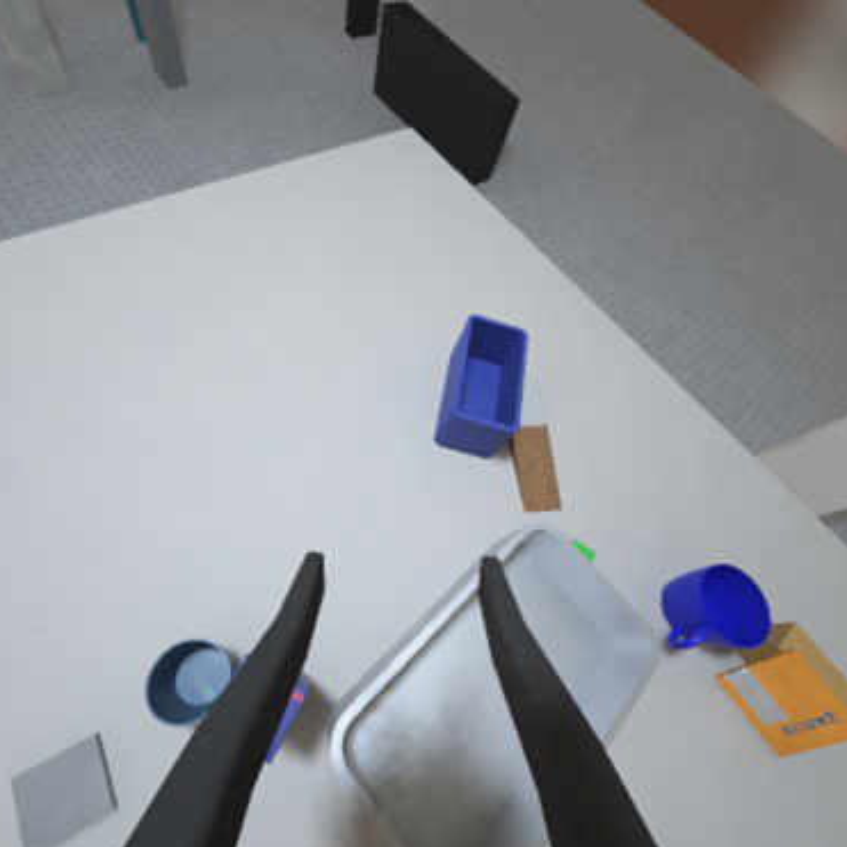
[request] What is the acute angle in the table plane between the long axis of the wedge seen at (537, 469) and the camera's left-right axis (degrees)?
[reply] 82°.
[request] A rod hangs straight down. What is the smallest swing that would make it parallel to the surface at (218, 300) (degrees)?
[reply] 90°.
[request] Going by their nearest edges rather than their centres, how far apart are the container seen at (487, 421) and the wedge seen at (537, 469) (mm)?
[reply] 14 millimeters.
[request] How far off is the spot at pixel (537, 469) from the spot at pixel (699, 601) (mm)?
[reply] 234 millimeters.
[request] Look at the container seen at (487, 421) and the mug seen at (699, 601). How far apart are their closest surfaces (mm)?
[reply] 271 millimeters.
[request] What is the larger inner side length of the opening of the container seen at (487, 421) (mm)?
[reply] 151 millimeters.
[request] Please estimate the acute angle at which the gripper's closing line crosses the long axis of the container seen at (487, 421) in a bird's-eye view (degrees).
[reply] 80°.
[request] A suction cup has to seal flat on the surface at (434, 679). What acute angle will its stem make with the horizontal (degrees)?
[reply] 90°.
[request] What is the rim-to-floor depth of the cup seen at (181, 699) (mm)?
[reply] 56 millimeters.
